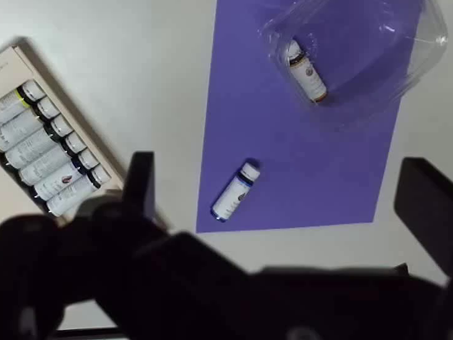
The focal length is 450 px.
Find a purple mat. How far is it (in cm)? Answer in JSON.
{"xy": [283, 166], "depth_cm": 58.5}
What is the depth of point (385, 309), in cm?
8.6
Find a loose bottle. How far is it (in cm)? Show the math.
Position in the image: (235, 191)
Endpoints: (215, 219), (256, 162)
Size in pixels = √((256 − 215)² + (219 − 162)²) = 70 px
Physical size ≈ 8.8 cm
Depth = focal length × physical size ÷ size in pixels = 450 × 8.8 ÷ 70 = 56.6 cm
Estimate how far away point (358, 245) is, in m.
0.660
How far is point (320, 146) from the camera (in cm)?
58.8
